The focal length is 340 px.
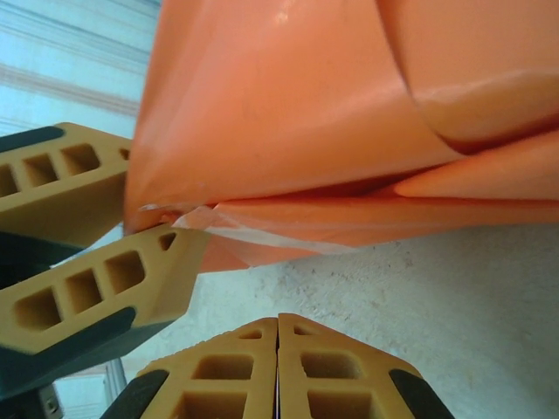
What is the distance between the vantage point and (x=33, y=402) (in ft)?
0.368

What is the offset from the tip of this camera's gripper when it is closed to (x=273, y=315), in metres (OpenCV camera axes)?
(-0.003, 0.024, 0.091)

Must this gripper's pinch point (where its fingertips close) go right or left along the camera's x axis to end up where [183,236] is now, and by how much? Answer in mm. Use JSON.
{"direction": "left", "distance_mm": 30}

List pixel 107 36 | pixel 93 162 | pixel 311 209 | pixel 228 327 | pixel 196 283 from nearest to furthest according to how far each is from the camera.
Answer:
1. pixel 311 209
2. pixel 93 162
3. pixel 228 327
4. pixel 196 283
5. pixel 107 36

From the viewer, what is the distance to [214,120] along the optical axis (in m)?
0.065

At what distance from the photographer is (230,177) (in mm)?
65

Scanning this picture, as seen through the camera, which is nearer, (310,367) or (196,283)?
(310,367)

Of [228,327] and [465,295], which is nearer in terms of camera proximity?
[465,295]

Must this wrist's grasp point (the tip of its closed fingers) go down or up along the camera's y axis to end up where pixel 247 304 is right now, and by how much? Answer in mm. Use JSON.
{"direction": "down", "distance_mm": 26}

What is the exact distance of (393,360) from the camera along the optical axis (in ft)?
0.221

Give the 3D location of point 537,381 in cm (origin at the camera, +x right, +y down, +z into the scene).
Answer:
(6.2, 4.2, 8.2)

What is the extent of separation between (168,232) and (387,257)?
77 millimetres

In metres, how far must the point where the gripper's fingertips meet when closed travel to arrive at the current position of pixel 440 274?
0.053

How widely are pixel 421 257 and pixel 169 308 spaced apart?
83 mm

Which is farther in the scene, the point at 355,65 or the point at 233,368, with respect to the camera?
the point at 233,368

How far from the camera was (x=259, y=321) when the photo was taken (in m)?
0.087

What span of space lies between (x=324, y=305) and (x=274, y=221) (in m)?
0.092

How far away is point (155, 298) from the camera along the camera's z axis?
0.099m

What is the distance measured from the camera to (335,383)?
0.060 meters

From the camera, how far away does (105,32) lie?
25.35 inches

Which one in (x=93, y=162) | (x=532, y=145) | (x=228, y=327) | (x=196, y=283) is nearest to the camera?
(x=532, y=145)

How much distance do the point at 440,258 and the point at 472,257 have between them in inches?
0.40

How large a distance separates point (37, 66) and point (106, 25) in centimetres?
14.5

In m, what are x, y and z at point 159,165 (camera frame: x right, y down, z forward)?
(-0.028, -0.010, 0.082)

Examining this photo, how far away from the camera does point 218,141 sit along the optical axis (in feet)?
0.212

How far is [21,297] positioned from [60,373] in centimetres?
2.3

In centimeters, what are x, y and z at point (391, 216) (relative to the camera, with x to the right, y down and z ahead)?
(2.2, 0.2, 6.7)
